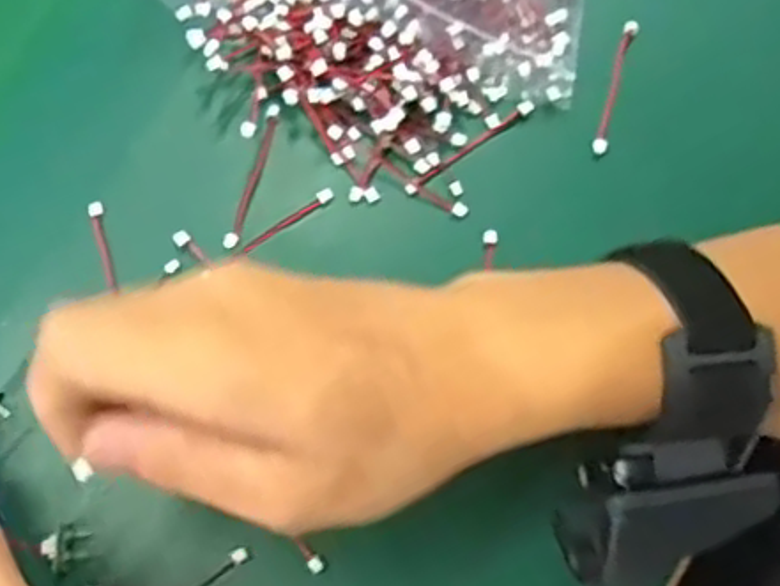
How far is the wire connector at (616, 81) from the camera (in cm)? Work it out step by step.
Endpoints: (632, 19), (596, 158)
Actual size ≈ 5.4 cm
Size in the image = sqrt((632 - 596)^2 + (158 - 19)^2) = 144 px
Focal length ≈ 1000 px
Distance = focal length * actual size / size in the image = 1000 * 5.4 / 144 = 37.5 cm
